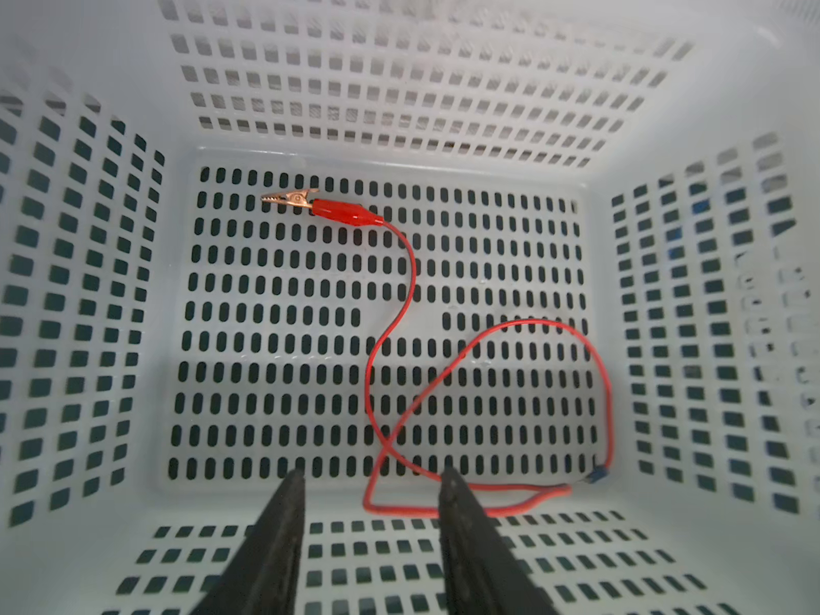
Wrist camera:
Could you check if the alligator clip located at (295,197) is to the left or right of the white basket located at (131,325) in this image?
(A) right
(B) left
(A) right
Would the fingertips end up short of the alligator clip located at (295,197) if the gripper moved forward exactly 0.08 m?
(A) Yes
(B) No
(A) Yes
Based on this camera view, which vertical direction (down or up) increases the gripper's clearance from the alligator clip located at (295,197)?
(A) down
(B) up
(A) down
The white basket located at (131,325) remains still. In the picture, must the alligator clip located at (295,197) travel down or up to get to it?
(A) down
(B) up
(A) down
